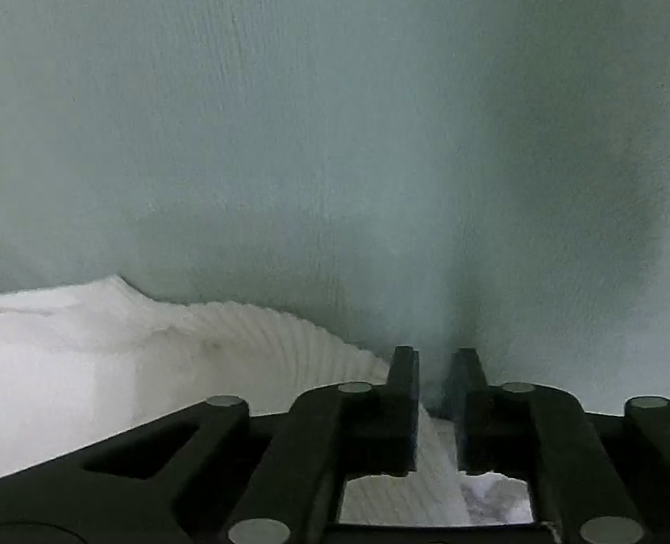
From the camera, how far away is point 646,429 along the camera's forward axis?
74 mm

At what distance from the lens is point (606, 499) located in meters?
0.060

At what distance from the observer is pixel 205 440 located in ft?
0.265

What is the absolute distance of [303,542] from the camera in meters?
0.059

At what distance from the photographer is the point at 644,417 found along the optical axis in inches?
3.07

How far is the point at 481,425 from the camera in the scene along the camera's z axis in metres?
0.094

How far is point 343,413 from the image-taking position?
9.4cm

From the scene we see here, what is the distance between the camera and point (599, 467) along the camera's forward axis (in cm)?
6.8

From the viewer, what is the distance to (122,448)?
80 mm
